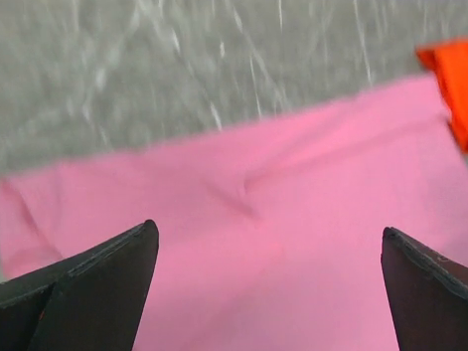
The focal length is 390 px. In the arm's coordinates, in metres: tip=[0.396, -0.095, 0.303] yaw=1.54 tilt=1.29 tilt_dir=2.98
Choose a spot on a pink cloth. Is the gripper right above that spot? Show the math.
Pink cloth: at (266, 327)
Going straight down, the gripper lands at: (161, 299)
Gap right in the image ≈ 0.116 m
Gap up in the image ≈ -0.022 m
Image right, in the arm's axes = (cos(yaw), sin(yaw)) = (cos(1.54), sin(1.54)) = (0.031, 1.000)
Image up, in the arm's axes = (-sin(yaw), cos(yaw)) = (-1.000, 0.031)
Move = gap right × image right + gap up × image up = 0.116 × (0.031, 1.000) + (-0.022) × (-1.000, 0.031) = (0.026, 0.115) m
Target = tip + move = (0.396, -0.095) + (0.026, 0.115) = (0.422, 0.020) m
Distance to move = √(0.026² + 0.115²) = 0.118 m
Lined up (within 0.02 m)? 0.118 ≥ 0.02, so no
